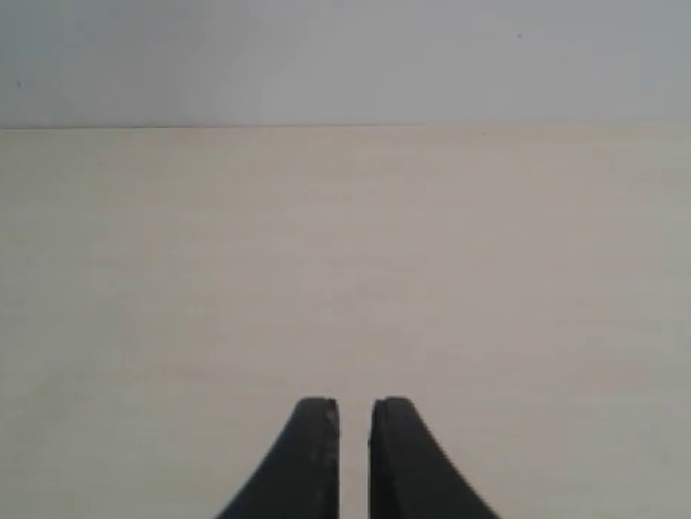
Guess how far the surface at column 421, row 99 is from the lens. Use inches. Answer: 25.9 in
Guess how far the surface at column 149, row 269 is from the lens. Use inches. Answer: 19.1 in
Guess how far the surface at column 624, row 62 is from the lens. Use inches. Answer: 24.6 in
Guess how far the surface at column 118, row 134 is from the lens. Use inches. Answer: 26.5 in
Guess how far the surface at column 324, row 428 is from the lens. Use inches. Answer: 4.1 in
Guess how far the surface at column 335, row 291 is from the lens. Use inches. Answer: 18.1 in
